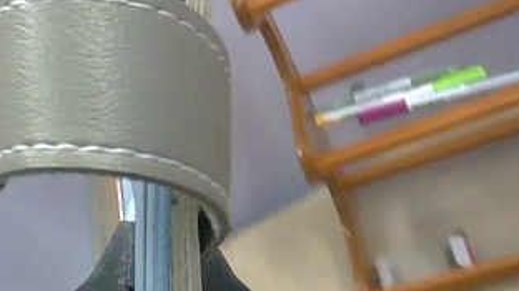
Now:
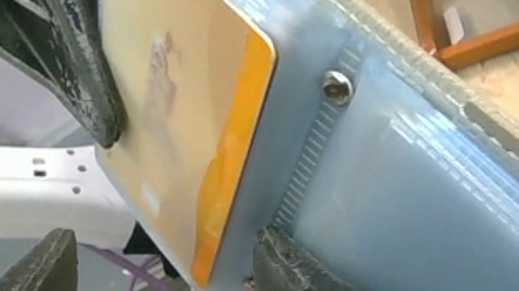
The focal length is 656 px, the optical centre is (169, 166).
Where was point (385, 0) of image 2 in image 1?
[326, 248]
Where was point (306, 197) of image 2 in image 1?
moved
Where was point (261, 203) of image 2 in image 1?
moved
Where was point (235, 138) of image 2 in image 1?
moved
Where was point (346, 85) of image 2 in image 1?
moved
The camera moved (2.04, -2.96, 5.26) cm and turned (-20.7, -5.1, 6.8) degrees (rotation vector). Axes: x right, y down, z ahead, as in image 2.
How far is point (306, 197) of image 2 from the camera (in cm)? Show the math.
Same point in image 1: it moved, so can't triangulate
Estimated depth ≈ 12.9 cm
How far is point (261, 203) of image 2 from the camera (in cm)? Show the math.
Same point in image 1: it moved, so can't triangulate
Estimated depth ≈ 13.8 cm
